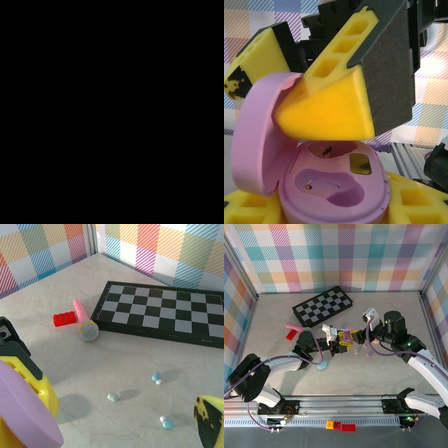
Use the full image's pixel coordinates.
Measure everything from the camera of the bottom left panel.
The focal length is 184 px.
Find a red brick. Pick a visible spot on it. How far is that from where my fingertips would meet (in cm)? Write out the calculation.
Where the fingertips would meet: pixel (111, 406), depth ≈ 9.3 cm
Red brick: pixel (64, 319), depth ≈ 52.9 cm
Forward = object depth - fingertip depth = 52.9 - 9.3 = 43.6 cm
Right of the fingertips ≈ -13.1 cm
Down from the fingertips ≈ -8.5 cm
Distance = √(forward² + right² + down²) = √(43.6² + (-13.1)² + (-8.5)²) = 46.3 cm
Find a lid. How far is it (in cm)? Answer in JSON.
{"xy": [17, 406], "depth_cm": 7.1}
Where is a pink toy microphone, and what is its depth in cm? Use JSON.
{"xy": [84, 324], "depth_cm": 46.7}
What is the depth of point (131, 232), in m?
0.66
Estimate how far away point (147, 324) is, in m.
0.47
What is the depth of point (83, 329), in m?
0.47
